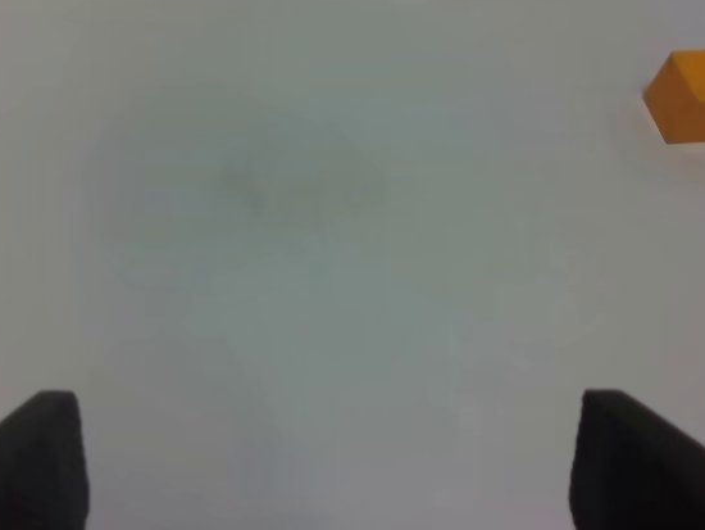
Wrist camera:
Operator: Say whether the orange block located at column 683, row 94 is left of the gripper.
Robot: no
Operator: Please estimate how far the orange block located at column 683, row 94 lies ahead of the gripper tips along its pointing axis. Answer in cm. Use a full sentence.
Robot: The approach-axis offset between the TCP and the orange block located at column 683, row 94 is 32 centimetres.
